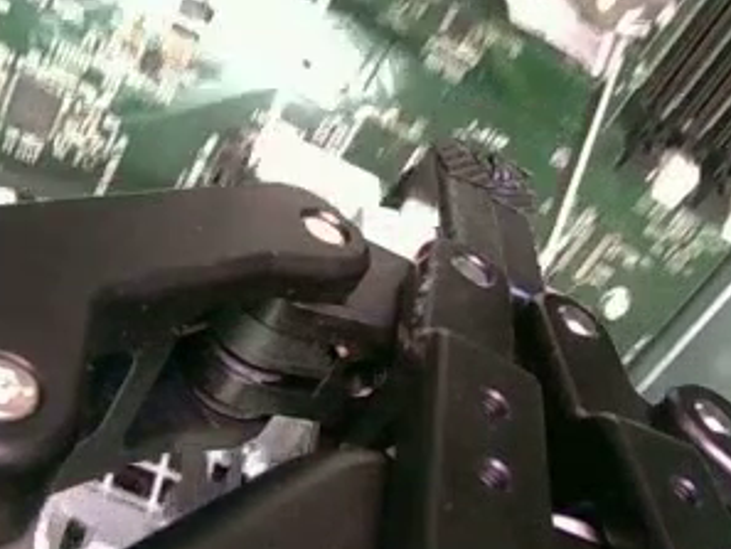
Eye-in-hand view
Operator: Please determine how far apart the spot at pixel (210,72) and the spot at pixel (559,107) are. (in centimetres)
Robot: About 7.9 centimetres.
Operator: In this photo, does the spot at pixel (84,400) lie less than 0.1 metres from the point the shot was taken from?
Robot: Yep.
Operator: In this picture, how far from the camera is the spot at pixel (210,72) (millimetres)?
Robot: About 217 millimetres.
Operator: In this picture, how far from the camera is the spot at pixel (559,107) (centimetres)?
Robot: About 21.9 centimetres.
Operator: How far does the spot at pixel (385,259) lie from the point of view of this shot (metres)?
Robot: About 0.125 metres.
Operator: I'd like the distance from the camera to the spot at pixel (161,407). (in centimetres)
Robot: About 10.5 centimetres.
